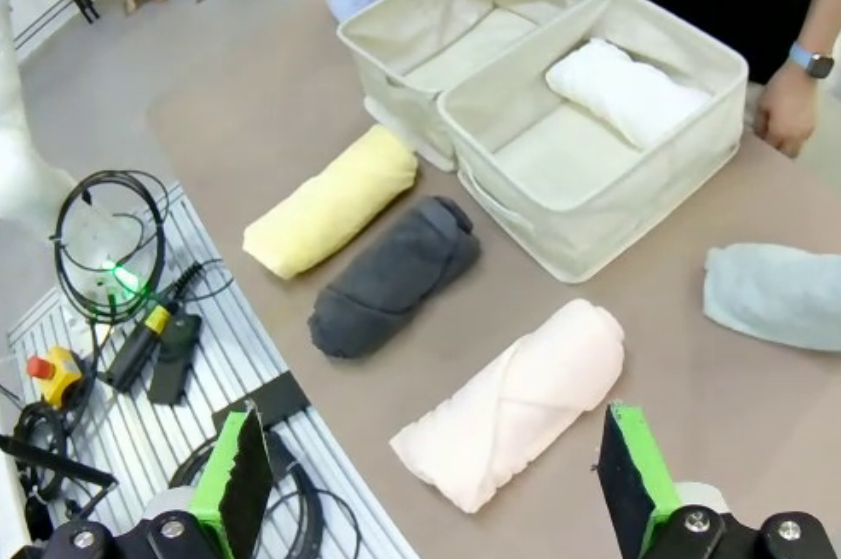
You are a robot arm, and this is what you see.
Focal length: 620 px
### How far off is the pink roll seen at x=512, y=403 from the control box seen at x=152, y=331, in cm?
66.4 centimeters

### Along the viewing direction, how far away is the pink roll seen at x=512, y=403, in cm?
51.4 centimeters

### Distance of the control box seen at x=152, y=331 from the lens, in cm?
91.8 centimeters

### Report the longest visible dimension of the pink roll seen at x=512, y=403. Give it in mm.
220 millimeters

